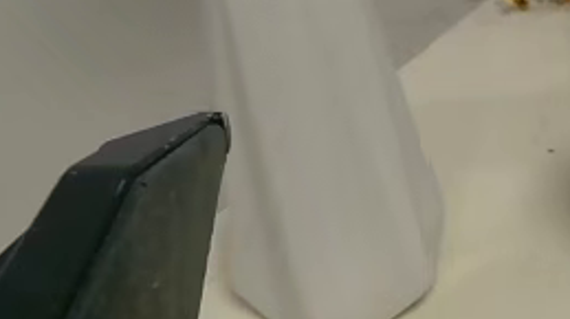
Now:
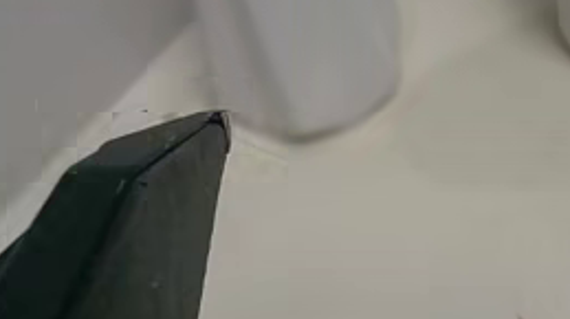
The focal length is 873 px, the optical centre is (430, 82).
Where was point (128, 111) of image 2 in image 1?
hidden
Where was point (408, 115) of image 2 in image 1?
out of view
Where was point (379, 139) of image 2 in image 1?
out of view
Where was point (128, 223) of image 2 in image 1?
on the gripper
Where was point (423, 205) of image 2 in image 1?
out of view
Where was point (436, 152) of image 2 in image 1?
out of view
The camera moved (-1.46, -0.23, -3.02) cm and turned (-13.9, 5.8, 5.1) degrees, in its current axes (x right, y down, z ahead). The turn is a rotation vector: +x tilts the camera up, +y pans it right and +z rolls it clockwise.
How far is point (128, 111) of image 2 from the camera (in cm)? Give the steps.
In image 1: hidden, so can't triangulate
Estimated depth ≈ 35.0 cm
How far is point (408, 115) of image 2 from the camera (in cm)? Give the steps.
In image 1: out of view, so can't triangulate
Estimated depth ≈ 33.2 cm
